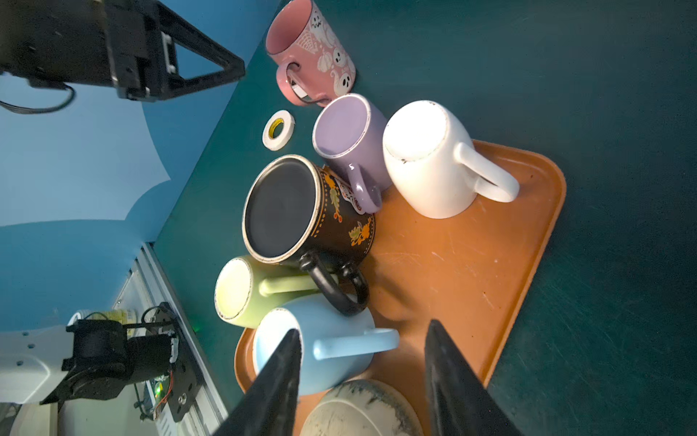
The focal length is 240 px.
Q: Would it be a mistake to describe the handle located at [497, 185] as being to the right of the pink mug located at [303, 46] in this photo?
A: no
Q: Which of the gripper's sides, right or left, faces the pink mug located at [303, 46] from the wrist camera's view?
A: left
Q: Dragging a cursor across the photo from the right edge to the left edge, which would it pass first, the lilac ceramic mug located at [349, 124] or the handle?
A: the handle
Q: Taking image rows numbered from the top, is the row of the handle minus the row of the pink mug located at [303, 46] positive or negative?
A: positive
